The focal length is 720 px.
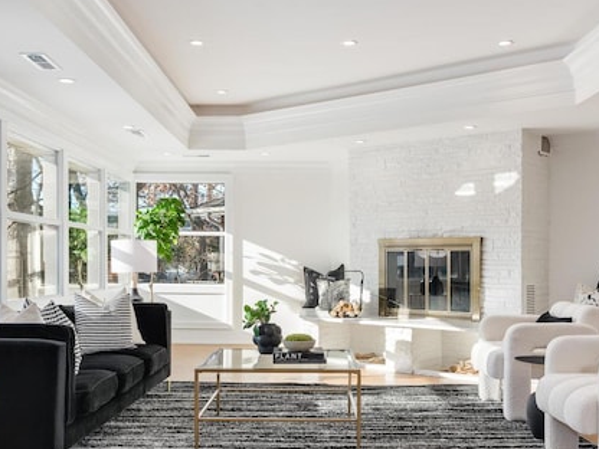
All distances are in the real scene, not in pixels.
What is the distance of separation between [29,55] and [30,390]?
222 centimetres

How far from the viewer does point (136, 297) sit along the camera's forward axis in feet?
21.3

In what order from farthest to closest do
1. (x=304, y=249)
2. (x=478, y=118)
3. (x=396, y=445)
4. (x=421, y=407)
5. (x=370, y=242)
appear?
(x=304, y=249), (x=370, y=242), (x=478, y=118), (x=421, y=407), (x=396, y=445)

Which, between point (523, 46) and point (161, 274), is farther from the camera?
point (161, 274)

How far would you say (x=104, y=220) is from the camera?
27.2ft

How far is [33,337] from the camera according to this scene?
3.66 metres

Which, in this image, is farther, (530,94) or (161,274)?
(161,274)

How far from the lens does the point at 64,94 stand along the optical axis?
5640 mm

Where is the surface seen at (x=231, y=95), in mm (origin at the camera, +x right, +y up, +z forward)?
(-683, 1281, 7329)

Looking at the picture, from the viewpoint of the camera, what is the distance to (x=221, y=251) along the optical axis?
9.43m

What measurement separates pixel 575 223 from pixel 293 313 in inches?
142

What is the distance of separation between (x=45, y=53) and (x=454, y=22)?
2706mm

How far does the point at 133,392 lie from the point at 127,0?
8.19 feet

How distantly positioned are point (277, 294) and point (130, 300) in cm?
389

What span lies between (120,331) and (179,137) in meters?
2.93

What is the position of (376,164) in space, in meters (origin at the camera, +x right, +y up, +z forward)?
(0.82, 0.63, 7.76)

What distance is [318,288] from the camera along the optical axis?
8.40 metres

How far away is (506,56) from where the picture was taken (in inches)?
233

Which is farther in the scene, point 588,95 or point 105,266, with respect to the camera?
point 105,266

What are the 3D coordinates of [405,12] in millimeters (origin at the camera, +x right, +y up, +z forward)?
(699, 1397, 4871)

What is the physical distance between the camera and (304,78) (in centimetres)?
660

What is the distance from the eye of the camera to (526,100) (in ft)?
19.8

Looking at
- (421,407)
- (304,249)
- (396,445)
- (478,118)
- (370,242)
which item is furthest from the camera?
(304,249)
